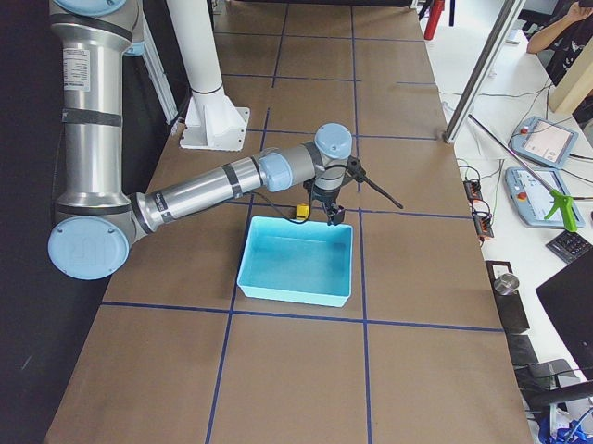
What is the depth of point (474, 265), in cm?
111.3
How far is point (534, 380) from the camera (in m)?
0.99
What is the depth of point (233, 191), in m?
0.79
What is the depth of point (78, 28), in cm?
51.4
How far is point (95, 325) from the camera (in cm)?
100.1
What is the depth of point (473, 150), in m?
1.56
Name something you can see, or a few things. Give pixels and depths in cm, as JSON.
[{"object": "metal cylinder weight", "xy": [508, 283], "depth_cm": 109.2}, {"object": "aluminium frame post", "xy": [507, 16], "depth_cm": 102.5}, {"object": "reacher grabber tool green handle", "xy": [558, 197], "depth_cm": 125.9}, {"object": "red cylinder bottle", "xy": [435, 14], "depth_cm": 202.1}, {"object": "black keyboard", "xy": [566, 245], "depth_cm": 126.1}]
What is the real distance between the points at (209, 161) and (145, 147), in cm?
31.5
